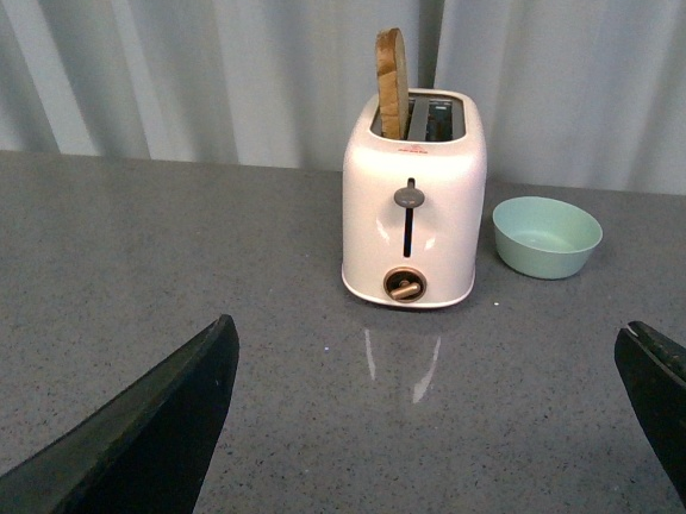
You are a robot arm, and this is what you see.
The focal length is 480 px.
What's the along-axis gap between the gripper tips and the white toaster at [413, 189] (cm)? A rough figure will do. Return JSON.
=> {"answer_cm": 26}
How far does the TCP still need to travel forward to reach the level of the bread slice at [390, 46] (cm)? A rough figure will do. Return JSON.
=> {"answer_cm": 36}
